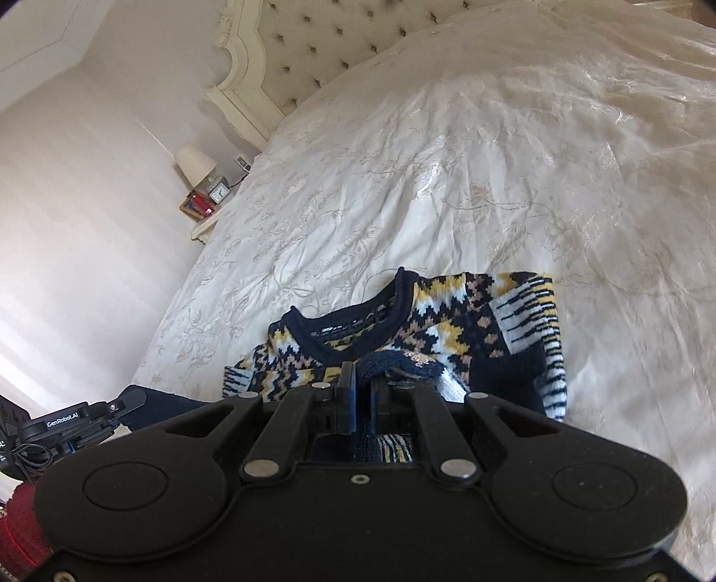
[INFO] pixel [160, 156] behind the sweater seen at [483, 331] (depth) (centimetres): 140.1
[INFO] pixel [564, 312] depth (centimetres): 24.6
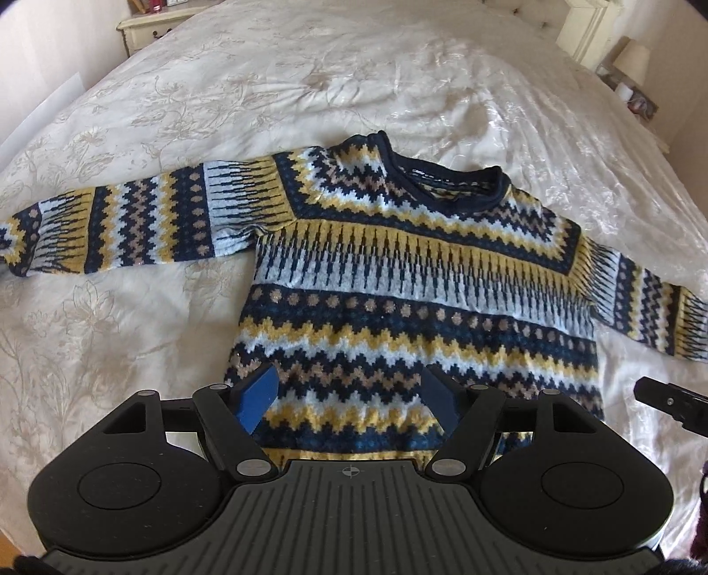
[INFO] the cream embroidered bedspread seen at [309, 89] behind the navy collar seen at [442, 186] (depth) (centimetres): 6.2
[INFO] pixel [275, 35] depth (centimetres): 57.4
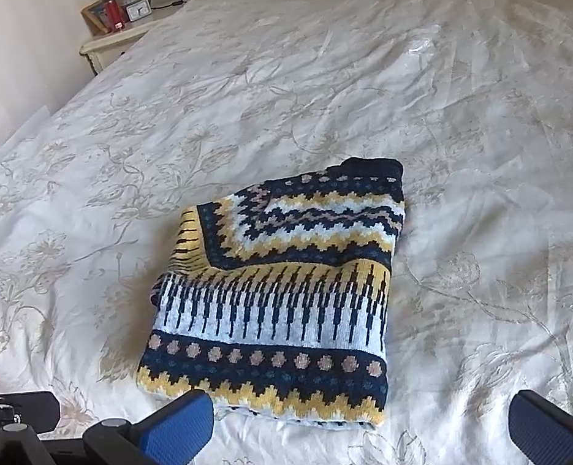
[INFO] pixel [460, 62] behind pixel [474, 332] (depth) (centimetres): 35.7
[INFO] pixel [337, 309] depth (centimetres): 33.0
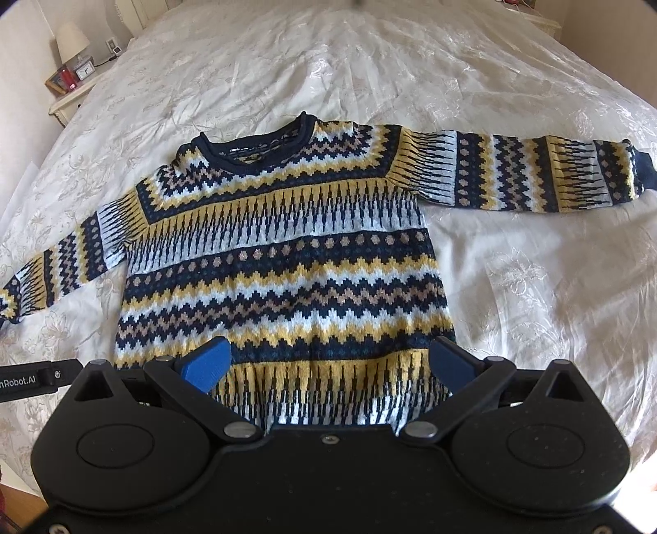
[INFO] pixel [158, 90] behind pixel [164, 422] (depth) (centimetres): 53.7
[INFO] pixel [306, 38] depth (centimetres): 64.4
